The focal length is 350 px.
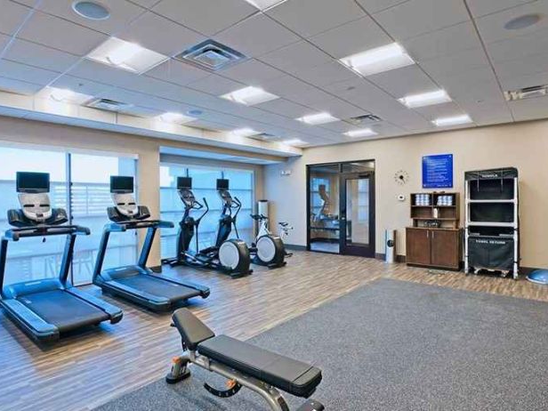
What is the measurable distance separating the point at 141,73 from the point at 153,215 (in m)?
3.57

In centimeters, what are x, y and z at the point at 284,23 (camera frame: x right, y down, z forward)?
(8, -160, 306)

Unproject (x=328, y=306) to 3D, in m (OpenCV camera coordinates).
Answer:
(0.77, 1.45, 5.03)

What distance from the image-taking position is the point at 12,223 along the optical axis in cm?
438

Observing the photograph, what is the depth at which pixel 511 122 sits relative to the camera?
23.5 feet

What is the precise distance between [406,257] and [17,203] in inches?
307

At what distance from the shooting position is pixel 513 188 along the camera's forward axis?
276 inches

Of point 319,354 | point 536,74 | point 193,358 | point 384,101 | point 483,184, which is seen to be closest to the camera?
point 193,358

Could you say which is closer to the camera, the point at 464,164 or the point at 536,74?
the point at 536,74

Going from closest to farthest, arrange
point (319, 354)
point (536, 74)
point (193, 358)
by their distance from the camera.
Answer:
point (193, 358) → point (319, 354) → point (536, 74)

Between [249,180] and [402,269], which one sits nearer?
[402,269]

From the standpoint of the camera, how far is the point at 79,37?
315 cm

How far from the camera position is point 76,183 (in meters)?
6.09

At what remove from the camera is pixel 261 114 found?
6177 mm

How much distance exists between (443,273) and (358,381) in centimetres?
505

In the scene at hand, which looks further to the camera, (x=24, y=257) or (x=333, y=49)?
(x=24, y=257)

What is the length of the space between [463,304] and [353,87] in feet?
11.3

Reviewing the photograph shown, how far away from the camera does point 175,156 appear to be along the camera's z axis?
28.2 ft

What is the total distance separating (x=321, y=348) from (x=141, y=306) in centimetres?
272

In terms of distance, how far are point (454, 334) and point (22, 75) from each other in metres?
5.88

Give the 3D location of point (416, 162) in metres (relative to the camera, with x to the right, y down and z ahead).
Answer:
(3.31, -1.01, 8.33)

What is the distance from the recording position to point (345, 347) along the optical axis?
368 centimetres

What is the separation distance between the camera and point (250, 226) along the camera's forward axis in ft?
36.2
